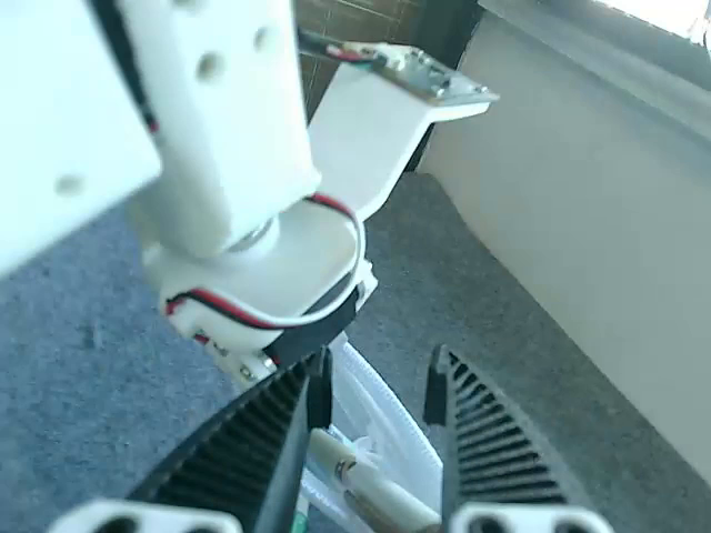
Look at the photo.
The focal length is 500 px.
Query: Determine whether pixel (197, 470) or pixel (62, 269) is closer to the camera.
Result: Going with pixel (197, 470).
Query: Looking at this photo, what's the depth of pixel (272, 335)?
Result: About 0.126 meters from the camera.
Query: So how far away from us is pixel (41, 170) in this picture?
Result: I'd estimate 0.068 meters.
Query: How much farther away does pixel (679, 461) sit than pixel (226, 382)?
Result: 0.065 meters behind.
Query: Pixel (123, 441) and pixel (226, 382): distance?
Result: Around 0.079 meters, point to point.
